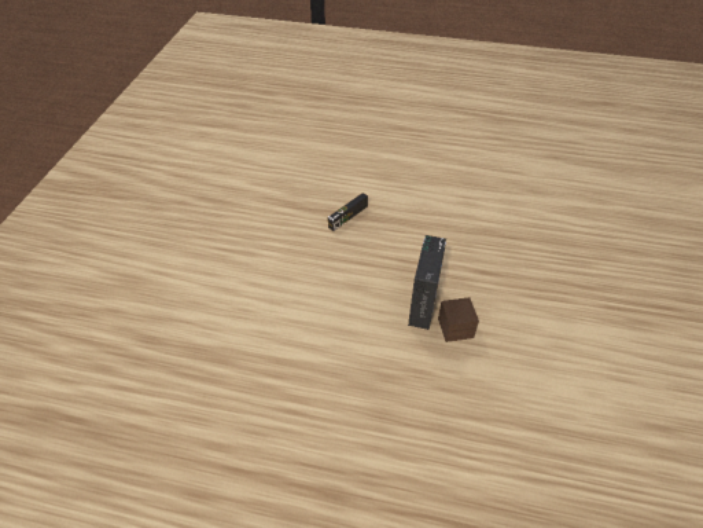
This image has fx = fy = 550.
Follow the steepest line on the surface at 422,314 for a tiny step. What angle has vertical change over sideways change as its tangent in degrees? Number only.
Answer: 90
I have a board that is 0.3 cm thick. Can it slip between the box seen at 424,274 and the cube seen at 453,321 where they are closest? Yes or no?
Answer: Yes.
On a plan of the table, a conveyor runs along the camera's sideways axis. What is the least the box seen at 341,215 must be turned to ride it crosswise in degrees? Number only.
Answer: 43
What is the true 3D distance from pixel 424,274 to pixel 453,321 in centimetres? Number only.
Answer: 4.9
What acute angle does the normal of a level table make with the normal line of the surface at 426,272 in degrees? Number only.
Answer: 2
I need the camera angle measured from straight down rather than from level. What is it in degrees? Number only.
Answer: 42
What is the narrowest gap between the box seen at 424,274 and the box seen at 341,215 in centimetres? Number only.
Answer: 10.3
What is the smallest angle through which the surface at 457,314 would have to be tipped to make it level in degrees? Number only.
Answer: 0
